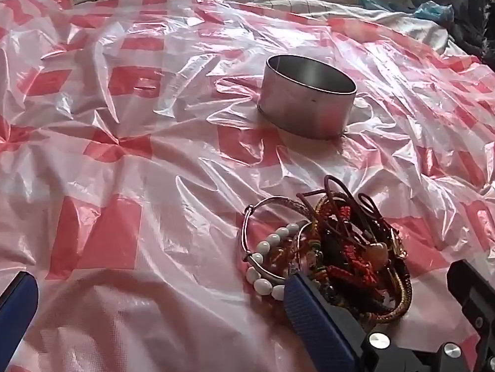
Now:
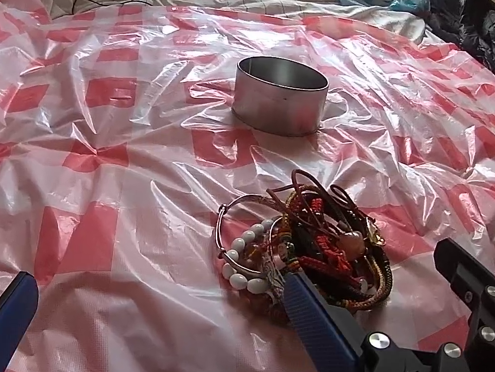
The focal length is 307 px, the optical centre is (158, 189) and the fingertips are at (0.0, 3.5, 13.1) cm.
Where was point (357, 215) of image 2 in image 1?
[381, 225]
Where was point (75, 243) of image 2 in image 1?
[96, 237]
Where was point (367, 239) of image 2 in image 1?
[391, 251]
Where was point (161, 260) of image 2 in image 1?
[185, 260]
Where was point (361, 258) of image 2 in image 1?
[384, 269]
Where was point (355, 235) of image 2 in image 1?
[380, 246]
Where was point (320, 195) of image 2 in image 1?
[348, 203]
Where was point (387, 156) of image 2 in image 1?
[410, 166]
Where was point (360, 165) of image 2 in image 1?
[384, 174]
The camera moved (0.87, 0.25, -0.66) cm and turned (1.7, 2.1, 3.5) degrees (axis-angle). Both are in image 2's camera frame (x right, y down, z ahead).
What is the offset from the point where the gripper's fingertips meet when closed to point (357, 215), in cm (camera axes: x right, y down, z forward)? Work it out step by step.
Match in image 1: (381, 225)
Lens distortion: too large to triangulate
Depth by eye ≈ 15.4 cm
Right of the camera ≈ 11.8 cm
Down from the camera ≈ 1.5 cm
From the fingertips = (right, down, depth) − fingertips = (11.8, 1.5, 15.4) − (0.0, 3.5, 13.1) = (11.8, -2.0, 2.3) cm
Between the fingers? no
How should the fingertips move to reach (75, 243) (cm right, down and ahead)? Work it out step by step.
Match in image 1: (96, 237)
Lens distortion: too large to triangulate
Depth by eye ≈ 16.0 cm
Right of the camera ≈ -4.5 cm
Down from the camera ≈ 2.9 cm
From the fingertips = (right, down, depth) − fingertips = (-4.5, 2.9, 16.0) − (0.0, 3.5, 13.1) = (-4.5, -0.6, 2.9) cm
Between the fingers? no
